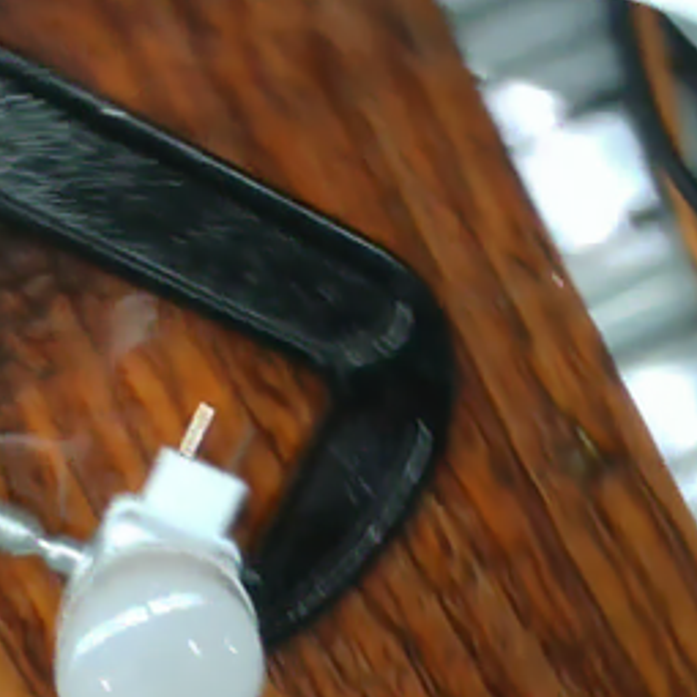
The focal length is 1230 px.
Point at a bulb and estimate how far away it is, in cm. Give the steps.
Location: (154, 635)
Edge pixels: (58, 658), (261, 658)
Size in the image = 261 - 58 = 203 px
Actual size ≈ 4.7 cm
Depth = focal length · actual size / size in the image = 1230 · 4.7 / 203 = 28.5 cm
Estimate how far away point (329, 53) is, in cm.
37.6
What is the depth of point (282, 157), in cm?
37.9
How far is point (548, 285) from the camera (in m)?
0.391
